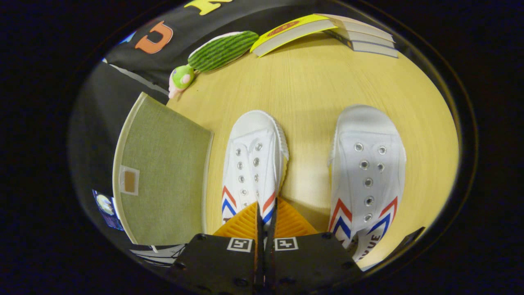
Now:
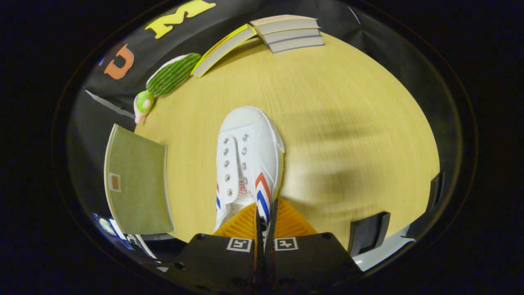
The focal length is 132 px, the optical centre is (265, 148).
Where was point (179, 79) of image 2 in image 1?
[231, 55]
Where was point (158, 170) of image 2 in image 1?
[198, 162]
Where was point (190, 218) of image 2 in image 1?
hidden
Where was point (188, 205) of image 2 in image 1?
hidden
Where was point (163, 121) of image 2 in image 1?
[207, 100]
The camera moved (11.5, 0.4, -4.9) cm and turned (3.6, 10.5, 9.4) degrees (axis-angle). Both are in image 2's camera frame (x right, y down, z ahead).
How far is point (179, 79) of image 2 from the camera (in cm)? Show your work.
Match in image 1: (231, 55)
Lens distortion: too large to triangulate
Estimated depth ≈ 36.8 cm
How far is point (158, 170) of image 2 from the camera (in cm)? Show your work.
Match in image 1: (198, 162)
Lens distortion: too large to triangulate
Estimated depth ≈ 24.7 cm
